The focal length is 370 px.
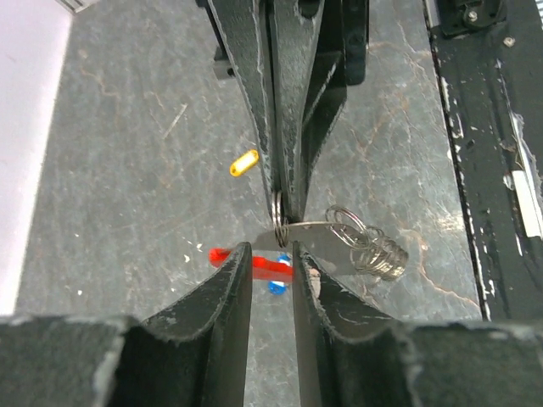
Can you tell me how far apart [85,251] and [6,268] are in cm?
17.8

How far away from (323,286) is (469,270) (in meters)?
0.328

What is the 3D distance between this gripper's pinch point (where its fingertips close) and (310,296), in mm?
57

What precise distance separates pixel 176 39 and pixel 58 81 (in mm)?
307

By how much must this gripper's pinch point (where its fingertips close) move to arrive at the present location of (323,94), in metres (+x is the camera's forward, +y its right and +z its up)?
(0.026, 0.025, 0.071)

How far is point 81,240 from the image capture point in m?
0.604

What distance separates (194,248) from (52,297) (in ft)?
0.915

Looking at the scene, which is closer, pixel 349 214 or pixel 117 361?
pixel 117 361

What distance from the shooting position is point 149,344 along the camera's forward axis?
0.040 meters

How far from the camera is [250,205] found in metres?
0.492

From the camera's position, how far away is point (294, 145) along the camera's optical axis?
0.453 ft

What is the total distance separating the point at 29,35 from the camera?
757 mm

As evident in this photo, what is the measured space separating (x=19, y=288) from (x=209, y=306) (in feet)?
2.295

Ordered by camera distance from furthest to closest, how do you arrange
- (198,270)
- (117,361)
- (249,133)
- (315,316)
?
(249,133)
(198,270)
(315,316)
(117,361)

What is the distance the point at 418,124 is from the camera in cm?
43.2

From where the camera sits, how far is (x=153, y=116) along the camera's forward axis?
0.622 m

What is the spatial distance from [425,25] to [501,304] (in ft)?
1.146

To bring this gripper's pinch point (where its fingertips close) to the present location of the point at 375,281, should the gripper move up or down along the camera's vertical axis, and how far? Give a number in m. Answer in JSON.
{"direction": "down", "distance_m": 0.066}

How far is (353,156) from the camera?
453 millimetres

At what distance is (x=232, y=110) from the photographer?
55.4 cm

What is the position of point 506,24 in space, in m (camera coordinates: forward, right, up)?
(0.420, 0.273, 0.209)

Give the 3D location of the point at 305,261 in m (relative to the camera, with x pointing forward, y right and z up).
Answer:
(0.122, 0.011, -0.019)

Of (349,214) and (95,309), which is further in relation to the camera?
(95,309)

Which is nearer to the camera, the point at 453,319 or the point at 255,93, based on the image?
the point at 255,93

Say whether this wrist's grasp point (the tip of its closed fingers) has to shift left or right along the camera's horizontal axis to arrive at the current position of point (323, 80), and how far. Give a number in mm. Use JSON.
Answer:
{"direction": "right", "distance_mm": 23}

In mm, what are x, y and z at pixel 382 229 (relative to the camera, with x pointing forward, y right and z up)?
(413, 125, -29)

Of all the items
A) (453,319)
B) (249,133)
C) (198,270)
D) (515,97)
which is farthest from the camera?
(249,133)
